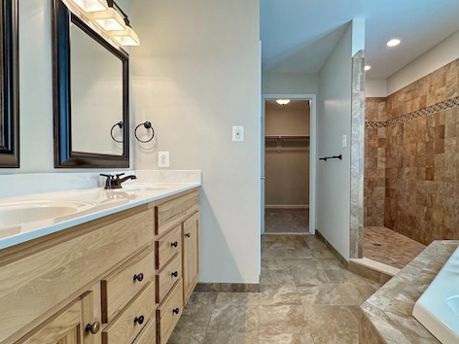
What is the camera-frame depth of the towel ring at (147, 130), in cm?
185.9
